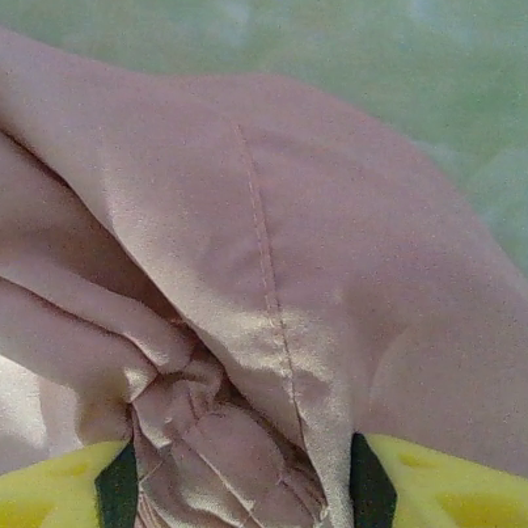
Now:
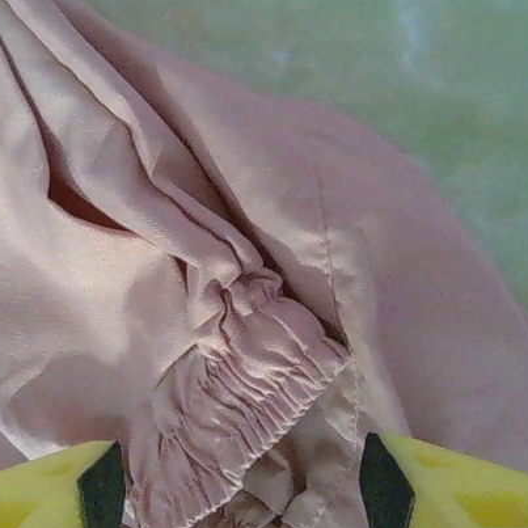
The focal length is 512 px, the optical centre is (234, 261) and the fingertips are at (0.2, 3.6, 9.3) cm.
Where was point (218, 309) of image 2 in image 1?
[119, 434]
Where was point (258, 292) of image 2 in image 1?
[181, 405]
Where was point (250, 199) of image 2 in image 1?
[155, 263]
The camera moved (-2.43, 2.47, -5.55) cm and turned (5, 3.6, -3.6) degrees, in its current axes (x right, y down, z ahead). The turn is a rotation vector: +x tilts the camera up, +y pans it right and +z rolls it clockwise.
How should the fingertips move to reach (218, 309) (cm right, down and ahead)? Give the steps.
Match in image 1: (119, 434)
Lens distortion: small
Corrected for the turn = (119, 434) rotated by (-5, -3.6, 3.6) degrees = (67, 480)
Disparity in y = 480 - 309 = 171 px
Pixels from centre = 480 - 261 = 219 px
Depth = (focal length · move down - pixels from centre · move ahead) / disparity = (512 · 2.47 - 219 · (-5.55)) / 171 = (1264.64 - (-1215.45)) / 171 = 2480.09 / 171 = 14.5 cm
Right of the camera = (x - centre x) · depth / focal length = (218 - 234) · 14.5 / 512 = -0.5 cm
Down from the camera = (y - centre y) · depth / focal length = (309 - 261) · 14.5 / 512 = 1.4 cm
From the fingertips = (right, down, depth) - fingertips = (-0.5, 1.4, 14.5) - (0.2, 3.6, 9.3) = (-0.7, -2.2, 5.2) cm
If I closed now, would that point be between the fingertips? no
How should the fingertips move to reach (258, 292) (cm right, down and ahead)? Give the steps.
Match in image 1: (181, 405)
Lens distortion: small
Corrected for the turn = (181, 405) rotated by (-5, -3.6, 3.6) degrees = (135, 451)
Disparity in y = 451 - 292 = 159 px
Pixels from centre = 451 - 261 = 190 px
Depth = (focal length · move down - pixels from centre · move ahead) / disparity = (512 · 2.47 - 190 · (-5.55)) / 159 = (1264.64 - (-1054.5)) / 159 = 2319.14 / 159 = 14.6 cm
Right of the camera = (x - centre x) · depth / focal length = (258 - 234) · 14.6 / 512 = 0.7 cm
Down from the camera = (y - centre y) · depth / focal length = (292 - 261) · 14.6 / 512 = 0.9 cm
From the fingertips = (right, down, depth) - fingertips = (0.7, 0.9, 14.6) - (0.2, 3.6, 9.3) = (0.5, -2.7, 5.3) cm
If I closed now, would that point be between the fingertips? no
